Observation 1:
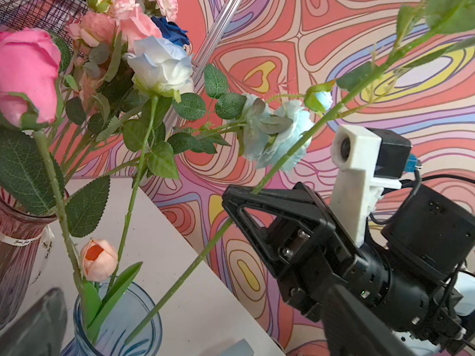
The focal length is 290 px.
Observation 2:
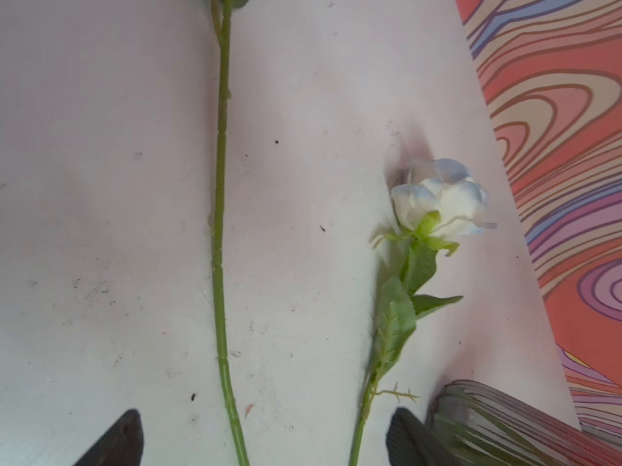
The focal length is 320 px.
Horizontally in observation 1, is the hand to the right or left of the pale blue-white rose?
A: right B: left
A
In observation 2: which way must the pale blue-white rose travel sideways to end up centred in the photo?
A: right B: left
B
